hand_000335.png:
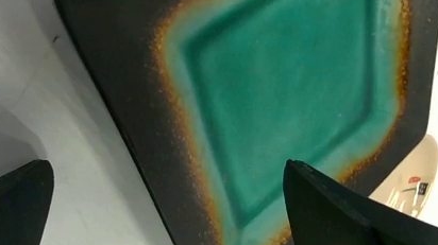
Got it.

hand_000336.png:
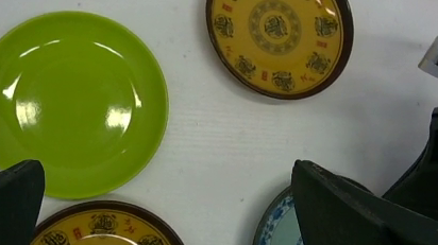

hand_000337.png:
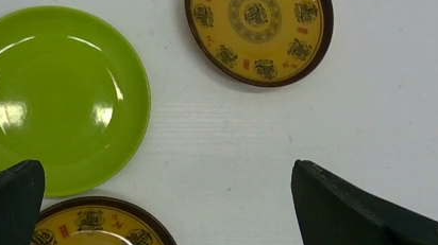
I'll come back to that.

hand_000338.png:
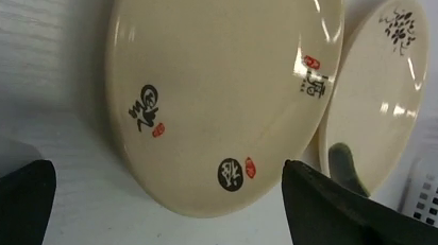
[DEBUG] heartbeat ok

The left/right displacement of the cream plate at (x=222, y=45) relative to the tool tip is 0.9 inches to the right.
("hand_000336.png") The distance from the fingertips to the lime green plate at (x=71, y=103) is 8.1 inches.
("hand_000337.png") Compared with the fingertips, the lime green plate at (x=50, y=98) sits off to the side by 3.9 inches to the left.
